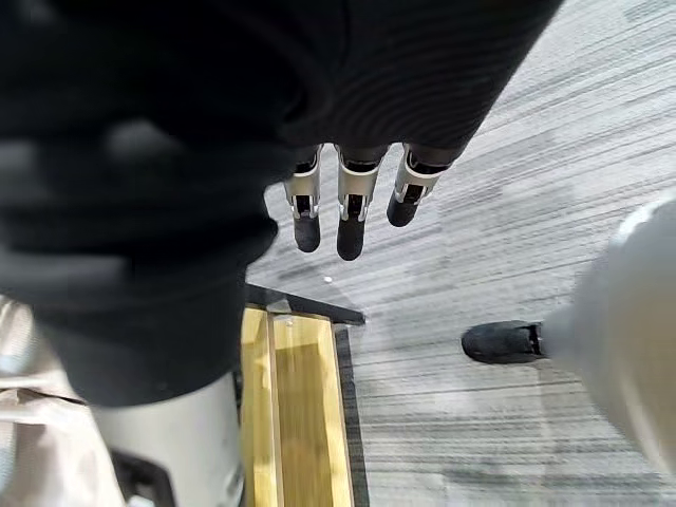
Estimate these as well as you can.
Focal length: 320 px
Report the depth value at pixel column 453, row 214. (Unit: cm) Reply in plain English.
The depth of pixel column 453, row 214 is 58.7 cm.
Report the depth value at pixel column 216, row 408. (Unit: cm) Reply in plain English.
The depth of pixel column 216, row 408 is 6.5 cm.
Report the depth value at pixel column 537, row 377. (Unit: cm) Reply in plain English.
The depth of pixel column 537, row 377 is 48.0 cm.
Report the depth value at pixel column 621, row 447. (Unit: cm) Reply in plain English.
The depth of pixel column 621, row 447 is 42.2 cm.
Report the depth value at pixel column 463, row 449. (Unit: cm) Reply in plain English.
The depth of pixel column 463, row 449 is 51.2 cm.
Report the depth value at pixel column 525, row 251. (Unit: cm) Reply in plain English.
The depth of pixel column 525, row 251 is 51.9 cm.
